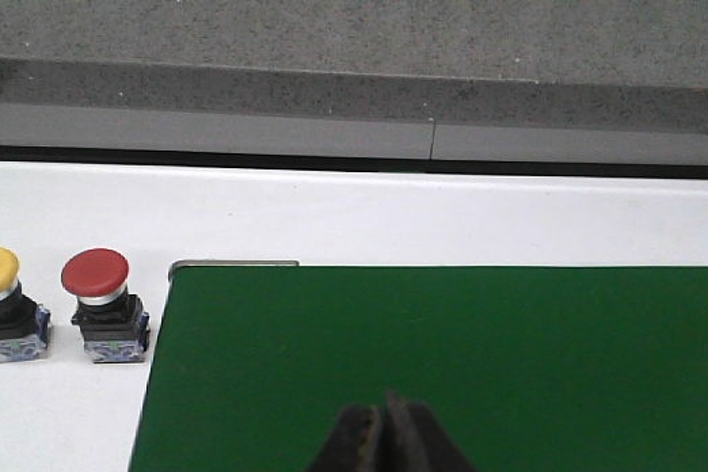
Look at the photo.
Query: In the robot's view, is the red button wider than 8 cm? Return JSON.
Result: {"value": false}
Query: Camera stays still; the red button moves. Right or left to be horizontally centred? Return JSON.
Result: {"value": "right"}
